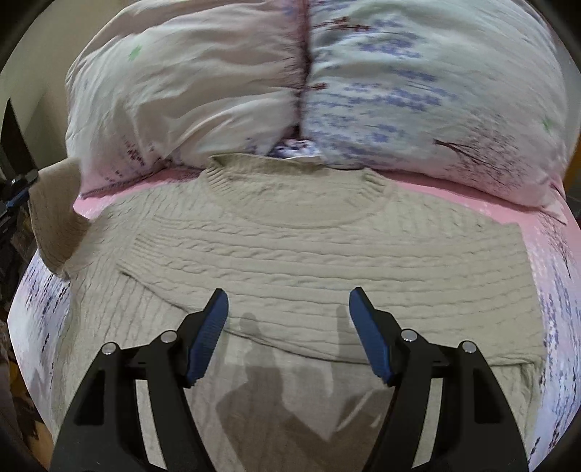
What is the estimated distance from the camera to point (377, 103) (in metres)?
0.180

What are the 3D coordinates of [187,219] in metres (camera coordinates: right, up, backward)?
(-0.109, 0.019, -0.219)

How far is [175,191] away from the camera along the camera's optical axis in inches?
10.10

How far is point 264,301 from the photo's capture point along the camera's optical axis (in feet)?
0.503

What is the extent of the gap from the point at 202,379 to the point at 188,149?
0.832 feet

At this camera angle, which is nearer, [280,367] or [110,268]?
[280,367]

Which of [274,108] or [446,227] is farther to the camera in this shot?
[274,108]

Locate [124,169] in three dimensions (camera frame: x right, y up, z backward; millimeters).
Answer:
(-273, 112, -280)

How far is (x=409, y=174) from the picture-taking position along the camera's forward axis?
8.77 inches

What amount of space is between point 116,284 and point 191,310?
0.105m

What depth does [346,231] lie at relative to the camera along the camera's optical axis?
18.6cm

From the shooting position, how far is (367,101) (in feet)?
0.601

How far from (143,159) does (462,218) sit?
416mm

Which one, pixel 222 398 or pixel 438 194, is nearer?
pixel 222 398

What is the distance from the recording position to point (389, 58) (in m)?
0.146

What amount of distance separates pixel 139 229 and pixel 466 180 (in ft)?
1.264

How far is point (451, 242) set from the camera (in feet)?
0.526
